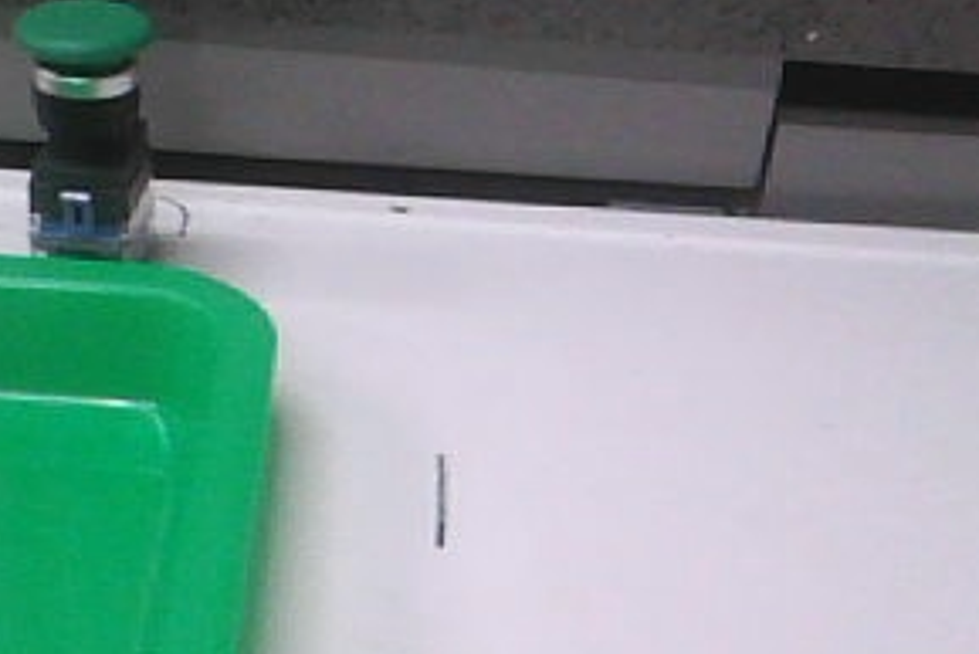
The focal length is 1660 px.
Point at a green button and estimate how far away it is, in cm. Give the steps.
Position in the image: (76, 35)
Endpoints: (15, 35), (150, 35)
Span in the image = 150 − 15 = 135 px
Actual span ≈ 3.6 cm
Depth = focal length × actual span ÷ span in the image = 1660 × 3.6 ÷ 135 = 44.3 cm
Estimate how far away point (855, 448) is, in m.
0.428
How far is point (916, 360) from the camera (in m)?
0.467
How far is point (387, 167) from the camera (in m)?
0.548
